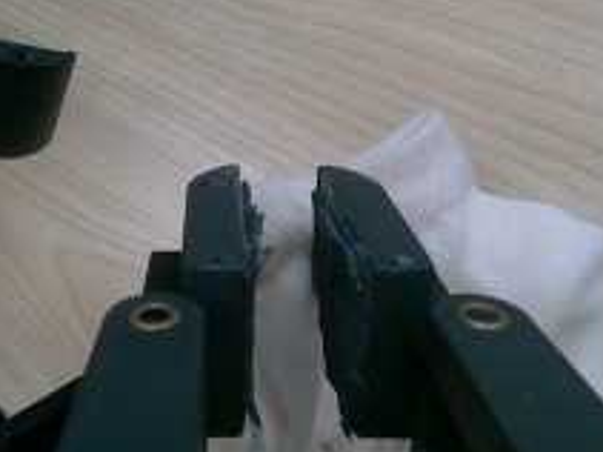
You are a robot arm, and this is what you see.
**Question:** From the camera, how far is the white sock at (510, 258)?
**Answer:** The camera is 5.8 inches from the white sock at (510, 258).

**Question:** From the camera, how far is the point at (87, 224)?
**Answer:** The camera is 6.8 inches from the point at (87, 224).

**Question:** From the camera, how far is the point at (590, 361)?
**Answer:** The camera is 5.3 inches from the point at (590, 361).

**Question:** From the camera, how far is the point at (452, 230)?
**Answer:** The camera is 6.0 inches from the point at (452, 230).

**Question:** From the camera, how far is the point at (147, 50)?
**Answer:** The camera is 8.2 inches from the point at (147, 50).

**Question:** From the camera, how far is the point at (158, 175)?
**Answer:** The camera is 7.1 inches from the point at (158, 175).

